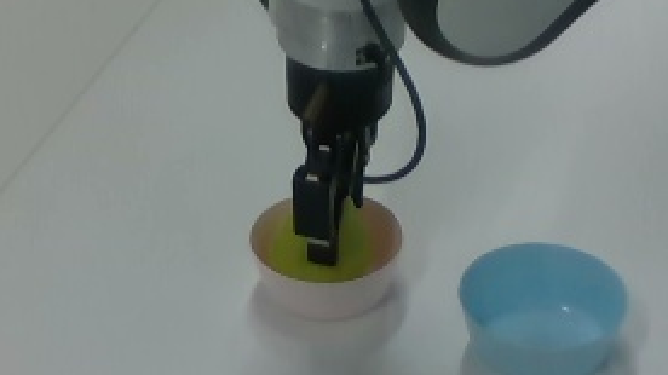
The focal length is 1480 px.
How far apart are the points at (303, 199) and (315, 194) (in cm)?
1.1
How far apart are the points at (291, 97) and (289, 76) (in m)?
0.016
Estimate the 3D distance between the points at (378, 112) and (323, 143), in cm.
4.4
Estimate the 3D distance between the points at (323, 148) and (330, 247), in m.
0.087
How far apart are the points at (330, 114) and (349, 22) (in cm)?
7.9
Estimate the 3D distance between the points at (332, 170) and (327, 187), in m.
0.028
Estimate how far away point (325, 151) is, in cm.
101.8
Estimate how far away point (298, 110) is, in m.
1.008
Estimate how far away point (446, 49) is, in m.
0.856
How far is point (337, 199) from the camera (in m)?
1.041
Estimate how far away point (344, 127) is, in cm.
100.1
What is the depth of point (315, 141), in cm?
101.3
